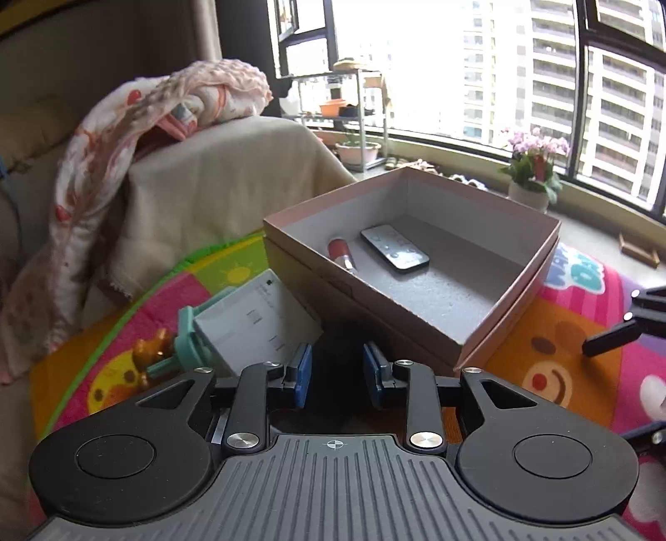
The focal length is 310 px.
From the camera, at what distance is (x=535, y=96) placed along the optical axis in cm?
150.8

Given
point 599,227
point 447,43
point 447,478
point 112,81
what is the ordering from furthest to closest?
point 447,43 → point 599,227 → point 112,81 → point 447,478

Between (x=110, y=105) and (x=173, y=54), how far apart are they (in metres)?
0.391

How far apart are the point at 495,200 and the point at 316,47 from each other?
9.259 feet

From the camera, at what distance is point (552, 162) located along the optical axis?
1.311 meters

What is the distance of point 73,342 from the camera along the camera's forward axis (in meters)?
0.252

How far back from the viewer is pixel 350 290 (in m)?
0.191

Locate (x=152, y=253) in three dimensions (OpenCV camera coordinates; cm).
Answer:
(-19.8, -2.4, 29.9)

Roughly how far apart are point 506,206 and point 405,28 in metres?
2.416

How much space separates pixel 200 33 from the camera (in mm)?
488

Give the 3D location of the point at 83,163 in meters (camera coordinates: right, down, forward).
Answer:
(-0.322, -0.144, 0.285)

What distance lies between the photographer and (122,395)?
0.630 feet

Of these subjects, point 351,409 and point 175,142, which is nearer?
point 351,409

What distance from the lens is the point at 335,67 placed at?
1.835 metres

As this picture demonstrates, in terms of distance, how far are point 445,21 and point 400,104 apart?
82.1cm

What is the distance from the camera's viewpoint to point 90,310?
28.7 centimetres

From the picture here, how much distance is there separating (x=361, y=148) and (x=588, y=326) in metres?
2.093

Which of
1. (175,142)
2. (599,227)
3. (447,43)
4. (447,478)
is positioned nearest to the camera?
(447,478)

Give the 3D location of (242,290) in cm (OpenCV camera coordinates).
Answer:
(-6.3, 1.0, 20.9)

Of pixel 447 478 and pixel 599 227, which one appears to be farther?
pixel 599 227

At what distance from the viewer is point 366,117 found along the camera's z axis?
2158 millimetres

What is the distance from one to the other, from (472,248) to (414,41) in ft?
7.788

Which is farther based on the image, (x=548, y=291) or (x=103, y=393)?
(x=548, y=291)
